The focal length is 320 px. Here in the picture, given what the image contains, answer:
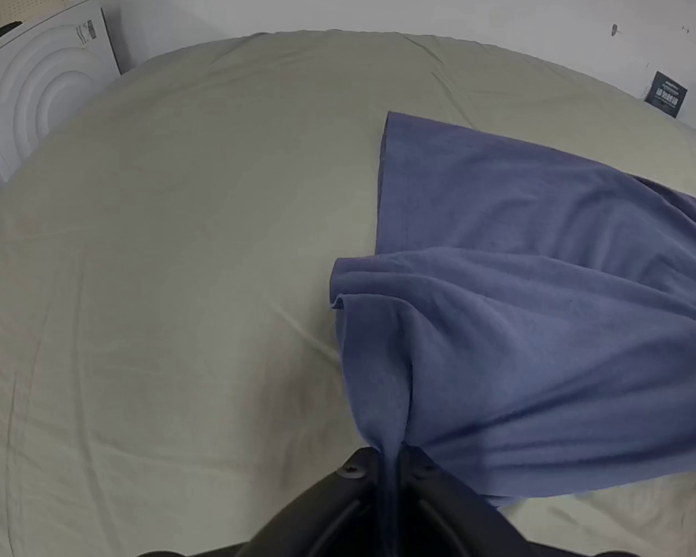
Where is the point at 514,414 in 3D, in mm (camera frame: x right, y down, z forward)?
(78, 64, 125)

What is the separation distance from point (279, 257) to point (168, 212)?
0.413 feet

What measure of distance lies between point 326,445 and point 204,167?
27.0 centimetres

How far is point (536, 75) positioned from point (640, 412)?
636mm

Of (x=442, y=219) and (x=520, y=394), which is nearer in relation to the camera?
(x=520, y=394)

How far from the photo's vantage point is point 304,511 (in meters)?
0.063

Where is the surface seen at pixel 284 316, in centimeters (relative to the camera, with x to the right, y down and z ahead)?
(-3.8, 2.2, 18.2)

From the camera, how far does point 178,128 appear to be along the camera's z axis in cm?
34.4

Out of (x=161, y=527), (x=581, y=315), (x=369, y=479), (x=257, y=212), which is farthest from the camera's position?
(x=257, y=212)

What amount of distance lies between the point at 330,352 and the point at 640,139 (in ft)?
2.008

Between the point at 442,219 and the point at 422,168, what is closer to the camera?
the point at 442,219

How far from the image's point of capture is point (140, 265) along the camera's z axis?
0.706 feet

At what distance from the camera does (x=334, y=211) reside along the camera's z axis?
229 mm

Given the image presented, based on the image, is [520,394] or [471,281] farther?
[471,281]

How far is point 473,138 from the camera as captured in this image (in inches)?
10.85

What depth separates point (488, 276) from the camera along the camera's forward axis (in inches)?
6.77

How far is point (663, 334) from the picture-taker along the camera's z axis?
0.142 metres

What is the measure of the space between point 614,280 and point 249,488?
0.261 metres

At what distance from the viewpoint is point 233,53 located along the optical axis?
580mm

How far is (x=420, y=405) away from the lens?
0.123 meters

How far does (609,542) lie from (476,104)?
452 mm

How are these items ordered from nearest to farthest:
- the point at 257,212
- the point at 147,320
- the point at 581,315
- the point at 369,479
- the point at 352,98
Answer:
the point at 369,479 → the point at 581,315 → the point at 147,320 → the point at 257,212 → the point at 352,98

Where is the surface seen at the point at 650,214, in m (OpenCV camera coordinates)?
(0.292, -0.075, 0.209)
